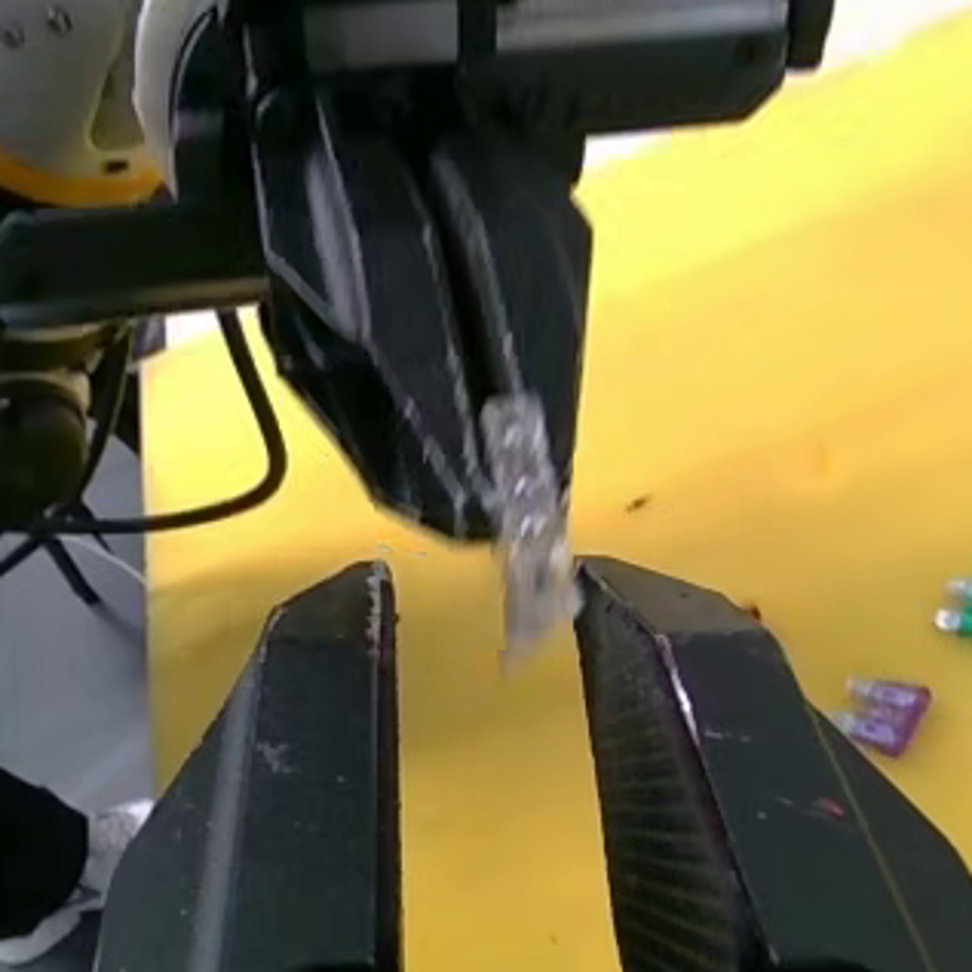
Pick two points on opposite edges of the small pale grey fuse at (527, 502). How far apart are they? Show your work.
Actual span ≈ 2.2 cm
Endpoints: (515, 393), (543, 637)
Span in pixels = √((543 − 515)² + (637 − 393)²) = 246 px
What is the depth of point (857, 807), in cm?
6.6
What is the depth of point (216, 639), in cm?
38.8
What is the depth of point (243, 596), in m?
0.40
